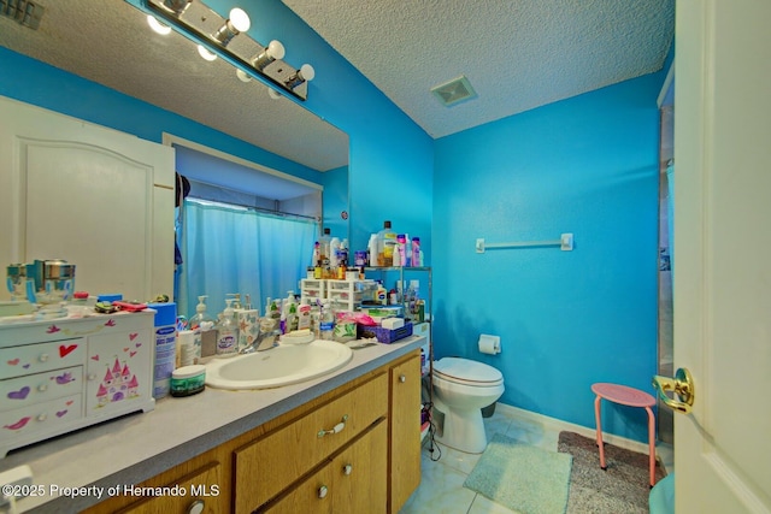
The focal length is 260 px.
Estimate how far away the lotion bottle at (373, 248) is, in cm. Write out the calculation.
Edges: (372, 233), (373, 266)
Real size ≈ 20.2 cm
Apparent size = sqrt((373 - 372)^2 + (266 - 233)^2) = 33 px
Depth = focal length * real size / apparent size = 260 * 20.2 / 33 = 159.2 cm
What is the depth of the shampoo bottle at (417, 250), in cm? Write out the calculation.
Edges: (416, 237), (417, 267)
Real size ≈ 19.8 cm
Apparent size = sqrt((417 - 416)^2 + (267 - 237)^2) = 30 px
Depth = focal length * real size / apparent size = 260 * 19.8 / 30 = 171.6 cm
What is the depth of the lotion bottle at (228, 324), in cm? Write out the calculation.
Edges: (227, 298), (227, 355)
Real size ≈ 20.3 cm
Apparent size = 355 - 298 = 57 px
Depth = focal length * real size / apparent size = 260 * 20.3 / 57 = 92.6 cm
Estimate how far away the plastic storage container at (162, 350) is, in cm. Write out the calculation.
Edges: (161, 302), (166, 395)
Real size ≈ 23.9 cm
Apparent size = sqrt((166 - 161)^2 + (395 - 302)^2) = 93 px
Depth = focal length * real size / apparent size = 260 * 23.9 / 93 = 66.8 cm
